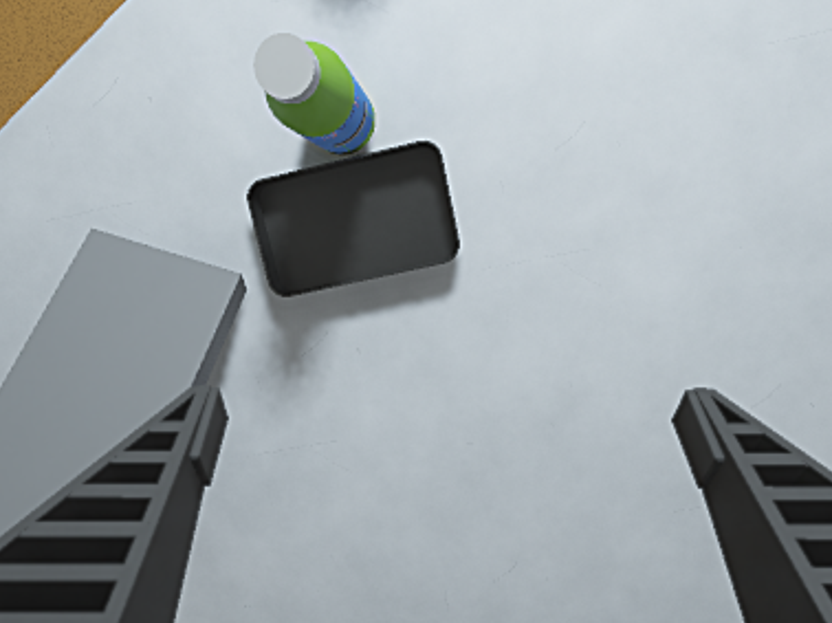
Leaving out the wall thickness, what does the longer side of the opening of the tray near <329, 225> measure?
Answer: ~0.139 metres.
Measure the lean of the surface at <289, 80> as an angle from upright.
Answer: ~90 degrees.
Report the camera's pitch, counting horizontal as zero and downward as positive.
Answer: ~81 degrees.
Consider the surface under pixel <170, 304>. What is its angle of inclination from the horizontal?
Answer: ~33 degrees.
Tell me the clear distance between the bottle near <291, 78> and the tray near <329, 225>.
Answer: ~0.006 metres.
